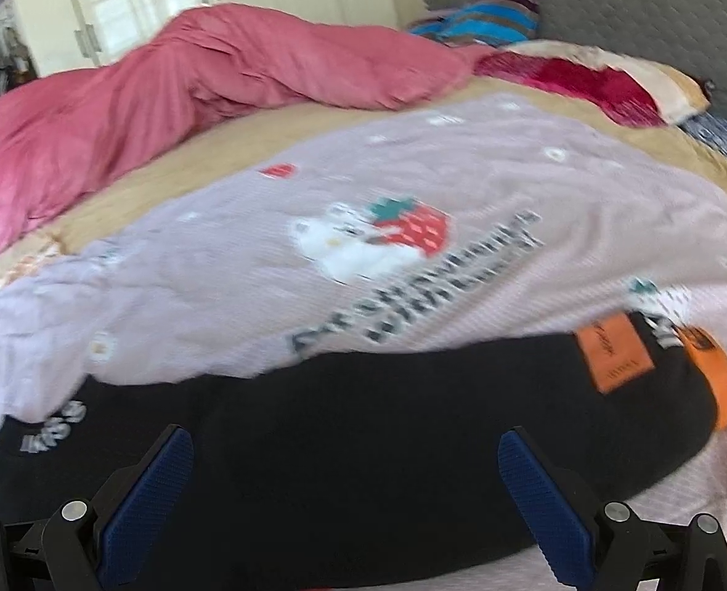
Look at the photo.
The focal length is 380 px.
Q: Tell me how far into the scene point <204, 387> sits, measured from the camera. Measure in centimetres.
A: Point <204, 387> sits about 25.3 centimetres away.
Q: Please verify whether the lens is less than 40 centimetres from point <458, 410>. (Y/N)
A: Y
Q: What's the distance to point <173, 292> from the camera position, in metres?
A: 0.355 metres.
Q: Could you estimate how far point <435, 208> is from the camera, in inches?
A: 15.2 inches.
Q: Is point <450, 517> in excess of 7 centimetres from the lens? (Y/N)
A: Y
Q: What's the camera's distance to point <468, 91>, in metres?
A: About 0.764 metres from the camera.
